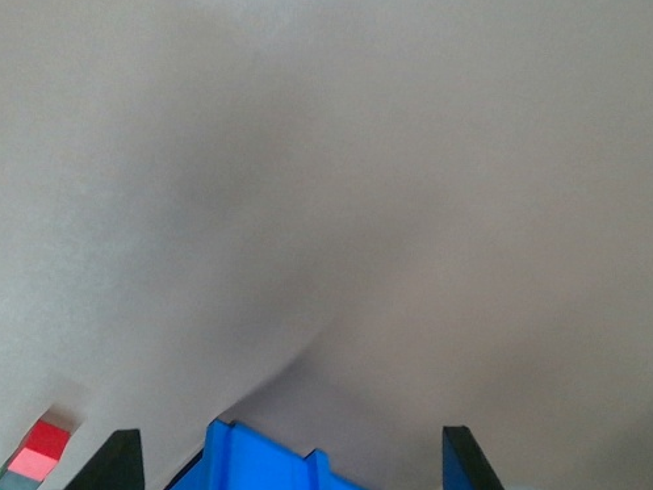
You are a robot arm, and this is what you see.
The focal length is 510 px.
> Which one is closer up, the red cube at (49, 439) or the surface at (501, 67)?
the surface at (501, 67)
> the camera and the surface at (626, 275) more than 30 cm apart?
yep
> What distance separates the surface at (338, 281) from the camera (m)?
0.465 m
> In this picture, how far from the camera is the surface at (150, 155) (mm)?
396 mm
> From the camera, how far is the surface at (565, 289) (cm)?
49.4 cm
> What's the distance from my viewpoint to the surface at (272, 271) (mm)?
453 mm
